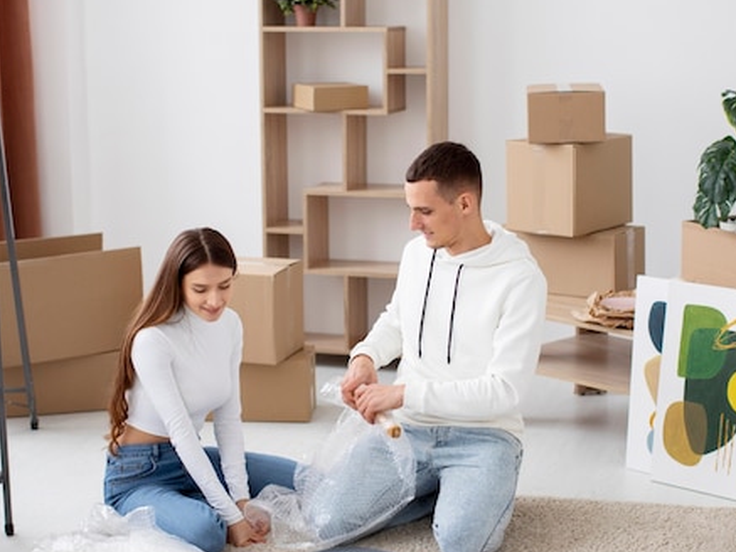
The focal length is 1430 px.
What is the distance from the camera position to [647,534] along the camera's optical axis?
3.38 meters

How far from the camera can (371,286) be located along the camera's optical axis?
17.3ft

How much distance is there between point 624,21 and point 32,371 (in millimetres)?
2269

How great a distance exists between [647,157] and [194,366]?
2176 millimetres

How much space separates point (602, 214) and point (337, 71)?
1.20 m

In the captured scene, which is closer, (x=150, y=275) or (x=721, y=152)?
(x=721, y=152)

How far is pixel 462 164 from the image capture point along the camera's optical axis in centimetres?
327

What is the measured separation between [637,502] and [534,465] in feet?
1.33

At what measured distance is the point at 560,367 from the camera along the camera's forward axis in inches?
171

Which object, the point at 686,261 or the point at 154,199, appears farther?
the point at 154,199

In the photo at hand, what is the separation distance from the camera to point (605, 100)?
4662 millimetres

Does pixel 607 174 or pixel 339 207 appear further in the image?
pixel 339 207

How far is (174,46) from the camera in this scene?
17.4 ft

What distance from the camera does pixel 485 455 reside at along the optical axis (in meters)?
3.32

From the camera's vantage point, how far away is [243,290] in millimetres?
4333

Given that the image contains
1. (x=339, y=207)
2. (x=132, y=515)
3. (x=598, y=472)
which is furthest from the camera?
(x=339, y=207)

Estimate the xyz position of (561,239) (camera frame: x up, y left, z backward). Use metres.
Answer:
(0.11, -0.61, -4.52)

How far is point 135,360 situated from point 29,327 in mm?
1182

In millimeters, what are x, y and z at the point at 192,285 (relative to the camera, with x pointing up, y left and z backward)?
(-21, 399, -3251)

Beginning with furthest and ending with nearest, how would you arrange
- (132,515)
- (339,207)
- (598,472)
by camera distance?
(339,207)
(598,472)
(132,515)

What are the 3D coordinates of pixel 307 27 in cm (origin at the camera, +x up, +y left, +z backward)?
(85, 21, -490)

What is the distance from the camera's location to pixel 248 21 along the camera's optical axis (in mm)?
5216

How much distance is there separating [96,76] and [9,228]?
4.71 feet
